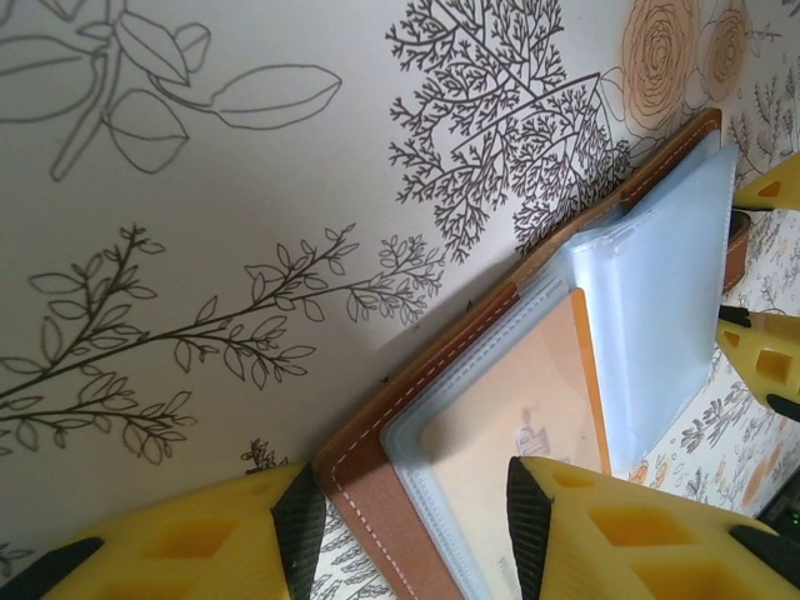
Input: Required end-effector translation to the leather seen at column 354, row 471? Answer in a sentence.
Output: The hand-frame displacement from the fingertips to the leather seen at column 354, row 471 is 1.1 centimeters to the left, 0.1 centimeters up and 0.0 centimeters forward.
